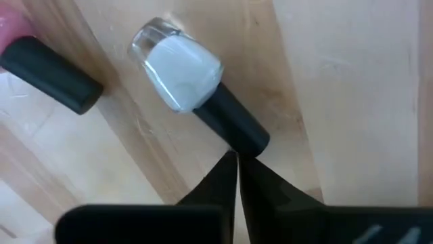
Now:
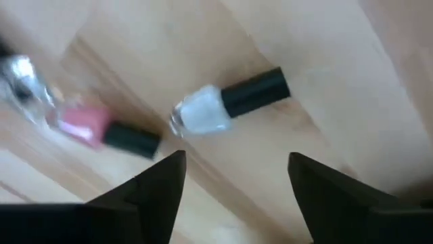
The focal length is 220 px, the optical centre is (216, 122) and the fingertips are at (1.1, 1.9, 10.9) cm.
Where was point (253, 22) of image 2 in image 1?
out of view
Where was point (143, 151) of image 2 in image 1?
[67, 98]
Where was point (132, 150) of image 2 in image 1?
[47, 91]
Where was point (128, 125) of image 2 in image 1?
[57, 54]
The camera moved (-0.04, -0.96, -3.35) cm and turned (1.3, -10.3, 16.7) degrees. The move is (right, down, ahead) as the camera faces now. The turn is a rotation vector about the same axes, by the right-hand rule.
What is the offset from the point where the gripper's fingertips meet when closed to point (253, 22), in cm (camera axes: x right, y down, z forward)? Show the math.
In image 1: out of view, so can't triangulate
Depth ≈ 10.1 cm
Right of the camera = (x - centre x) × depth / focal length = (253 - 216) × 10.1 / 220 = 1.7 cm
Down from the camera = (y - centre y) × depth / focal length = (22 - 122) × 10.1 / 220 = -4.6 cm
Offset = (right, down, depth) - fingertips = (1.7, -4.6, 10.1) - (1.1, 1.9, 10.9) = (0.6, -6.5, -0.8) cm
Between the fingers? no
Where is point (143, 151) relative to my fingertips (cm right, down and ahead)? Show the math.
In image 1: (67, 98)
Lens distortion: small
With the camera's turn undone = (67, 98) rotated by (-1.3, 10.3, -16.7) degrees = (119, 139)
Parallax in x = 119 - 143 = -24 px
Pixels from centre = 119 - 216 = -97 px
Depth = (focal length × move right - pixels from centre × move ahead) / parallax = (220 × (-0.04) - (-97) × (-3.35)) / (-24) = (-8.8 - 324.95) / (-24) = -333.75 / (-24) = 13.9 cm
Right of the camera = (x - centre x) × depth / focal length = (143 - 216) × 13.9 / 220 = -4.6 cm
Down from the camera = (y - centre y) × depth / focal length = (151 - 122) × 13.9 / 220 = 1.8 cm
Offset = (right, down, depth) - fingertips = (-4.6, 1.8, 13.9) - (1.1, 1.9, 10.9) = (-5.7, -0.1, 3.0) cm
Between the fingers? no
